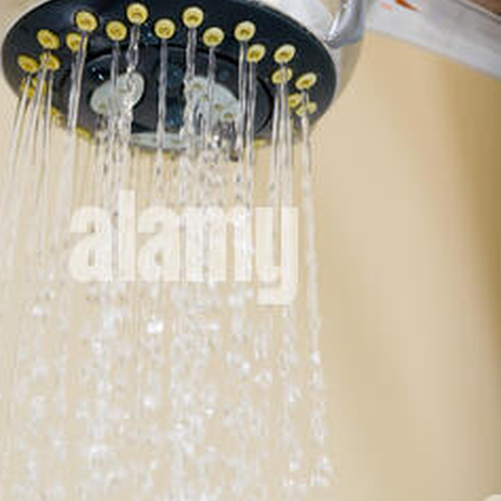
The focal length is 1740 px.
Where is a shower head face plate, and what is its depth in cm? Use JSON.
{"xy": [210, 30], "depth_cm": 38.5}
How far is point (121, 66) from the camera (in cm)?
40.0
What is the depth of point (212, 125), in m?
0.41
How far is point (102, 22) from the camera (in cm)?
38.7
